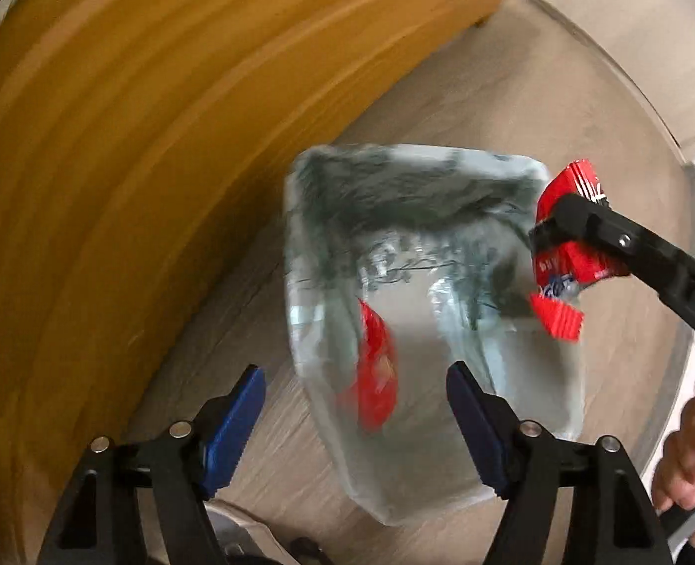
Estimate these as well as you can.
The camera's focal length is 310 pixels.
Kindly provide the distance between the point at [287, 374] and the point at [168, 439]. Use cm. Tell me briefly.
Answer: The distance is about 28.0 cm.
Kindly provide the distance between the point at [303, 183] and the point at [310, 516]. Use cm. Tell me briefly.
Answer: The distance is about 40.6 cm.
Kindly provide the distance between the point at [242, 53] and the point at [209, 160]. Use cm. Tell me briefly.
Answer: The distance is about 7.6 cm.
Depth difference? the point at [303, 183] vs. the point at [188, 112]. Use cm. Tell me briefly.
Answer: The gap is 5.2 cm.
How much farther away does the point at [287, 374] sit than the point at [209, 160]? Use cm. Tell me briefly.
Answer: Just about 16.4 cm.
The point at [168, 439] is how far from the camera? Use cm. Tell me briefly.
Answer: Roughly 6.8 cm from the viewpoint.
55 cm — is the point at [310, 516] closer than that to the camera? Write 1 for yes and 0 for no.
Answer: 1
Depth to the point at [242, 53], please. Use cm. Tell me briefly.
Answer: Maybe 12.1 cm.
